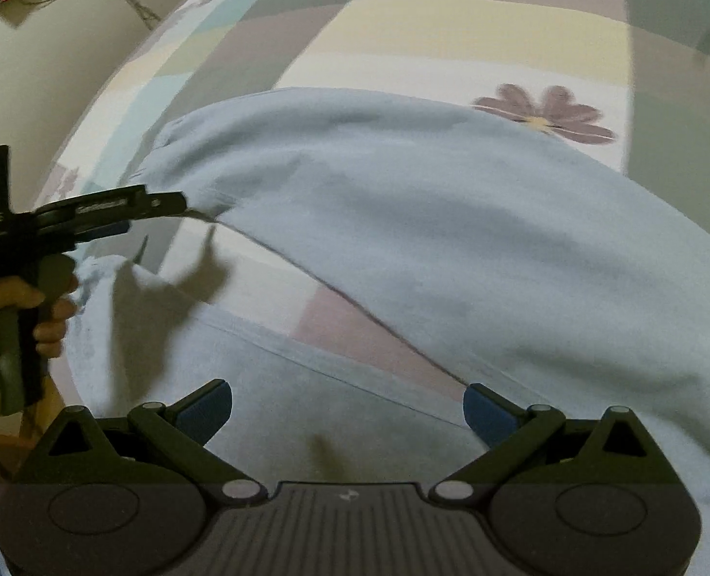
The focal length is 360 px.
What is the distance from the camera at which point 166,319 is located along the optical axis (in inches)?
10.70

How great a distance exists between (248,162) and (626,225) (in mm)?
281

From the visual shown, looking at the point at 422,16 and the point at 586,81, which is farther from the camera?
the point at 422,16

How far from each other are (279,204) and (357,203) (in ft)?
0.214

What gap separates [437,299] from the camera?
199mm

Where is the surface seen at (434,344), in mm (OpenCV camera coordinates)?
(43, 31, 193)

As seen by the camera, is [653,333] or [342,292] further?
[342,292]

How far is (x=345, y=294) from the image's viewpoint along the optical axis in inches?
8.76

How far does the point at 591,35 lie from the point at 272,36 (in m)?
0.375

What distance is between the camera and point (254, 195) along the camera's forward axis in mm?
276

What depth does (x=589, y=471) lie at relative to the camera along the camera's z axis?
51mm

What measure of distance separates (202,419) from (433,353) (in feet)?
0.423

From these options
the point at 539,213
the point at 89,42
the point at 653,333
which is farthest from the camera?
the point at 89,42

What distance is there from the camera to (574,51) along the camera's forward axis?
21.6 cm

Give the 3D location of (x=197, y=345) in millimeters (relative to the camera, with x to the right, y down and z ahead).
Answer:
(-118, 42, 251)

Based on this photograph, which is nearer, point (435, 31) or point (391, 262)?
point (391, 262)

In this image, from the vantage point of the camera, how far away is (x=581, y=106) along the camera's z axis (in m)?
0.201

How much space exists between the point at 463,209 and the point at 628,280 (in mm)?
105

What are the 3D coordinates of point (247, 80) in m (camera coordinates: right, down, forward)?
(-0.123, -0.243, 0.359)

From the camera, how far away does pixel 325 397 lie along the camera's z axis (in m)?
0.203

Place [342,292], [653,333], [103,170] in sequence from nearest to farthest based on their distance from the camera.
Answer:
[653,333], [342,292], [103,170]

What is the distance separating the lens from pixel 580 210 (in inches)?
7.02

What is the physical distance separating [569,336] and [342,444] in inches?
5.34
